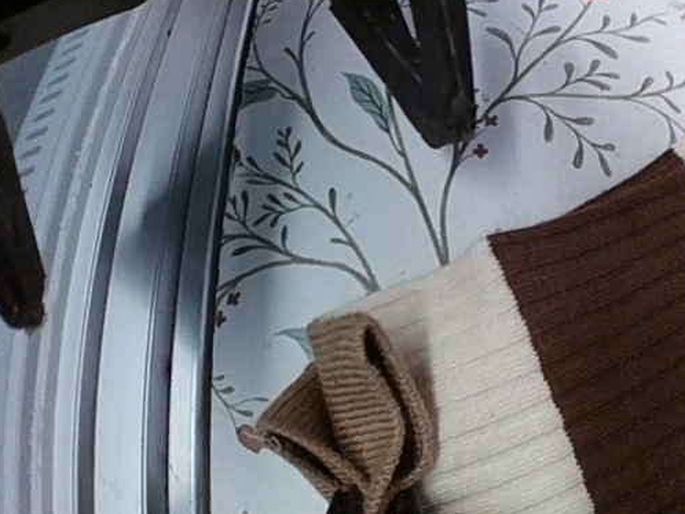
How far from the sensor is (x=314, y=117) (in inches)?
5.65

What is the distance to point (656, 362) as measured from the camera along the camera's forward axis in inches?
3.39

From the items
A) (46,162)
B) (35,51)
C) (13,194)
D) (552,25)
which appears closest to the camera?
(13,194)

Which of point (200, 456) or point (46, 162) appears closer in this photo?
point (200, 456)

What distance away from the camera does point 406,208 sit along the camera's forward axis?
0.406 feet

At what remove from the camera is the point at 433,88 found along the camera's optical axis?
0.322 feet

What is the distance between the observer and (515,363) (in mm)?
95

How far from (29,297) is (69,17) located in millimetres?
77

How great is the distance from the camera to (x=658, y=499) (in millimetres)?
74

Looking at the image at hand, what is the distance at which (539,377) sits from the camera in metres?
0.092

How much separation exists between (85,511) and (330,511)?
0.299 feet

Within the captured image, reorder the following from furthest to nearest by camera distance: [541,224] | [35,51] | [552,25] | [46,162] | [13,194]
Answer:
[35,51]
[46,162]
[552,25]
[541,224]
[13,194]

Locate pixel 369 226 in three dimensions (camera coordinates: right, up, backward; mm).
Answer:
(7, 8, -125)

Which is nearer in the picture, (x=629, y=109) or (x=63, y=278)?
(x=629, y=109)

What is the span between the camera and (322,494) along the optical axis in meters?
0.094

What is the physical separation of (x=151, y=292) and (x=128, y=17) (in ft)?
0.516

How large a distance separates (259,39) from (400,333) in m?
0.127

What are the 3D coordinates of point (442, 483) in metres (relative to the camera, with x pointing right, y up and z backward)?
(0.020, -0.047, -0.089)

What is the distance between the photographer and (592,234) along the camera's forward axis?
10.2 centimetres

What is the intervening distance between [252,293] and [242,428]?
36 mm

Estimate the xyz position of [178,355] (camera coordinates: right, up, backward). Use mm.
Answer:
(-47, -28, -126)

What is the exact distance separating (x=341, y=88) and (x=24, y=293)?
0.366 feet

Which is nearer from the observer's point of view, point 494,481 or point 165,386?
point 494,481
